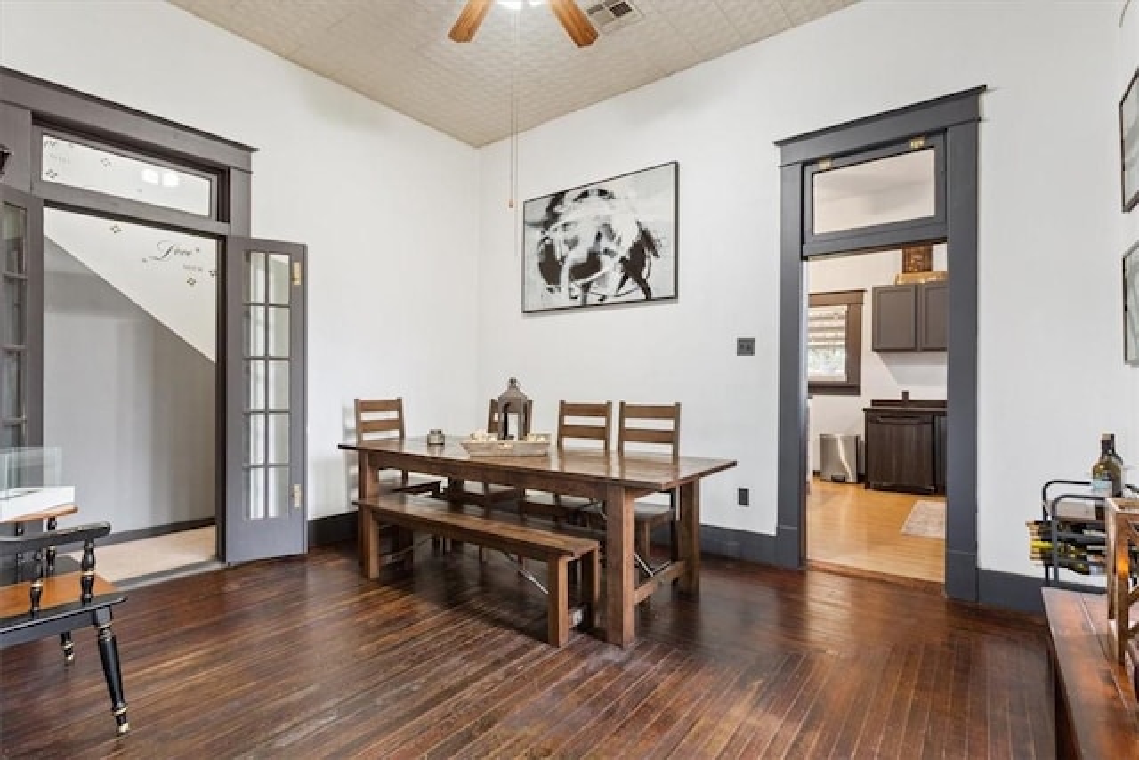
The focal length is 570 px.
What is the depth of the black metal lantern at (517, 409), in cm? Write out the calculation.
Opposite edges: (513, 377), (515, 438)
Actual span ≈ 35.8 cm
Span in pixels = √((515 − 513)² + (438 − 377)²) = 61 px
Distance = focal length × actual span ÷ span in pixels = 570 × 35.8 ÷ 61 = 334.5 cm
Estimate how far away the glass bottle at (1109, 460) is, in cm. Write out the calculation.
Opposite edges: (1107, 432), (1107, 496)
Actual span ≈ 26.6 cm
Span in pixels = 496 − 432 = 64 px
Distance = focal length × actual span ÷ span in pixels = 570 × 26.6 ÷ 64 = 236.9 cm
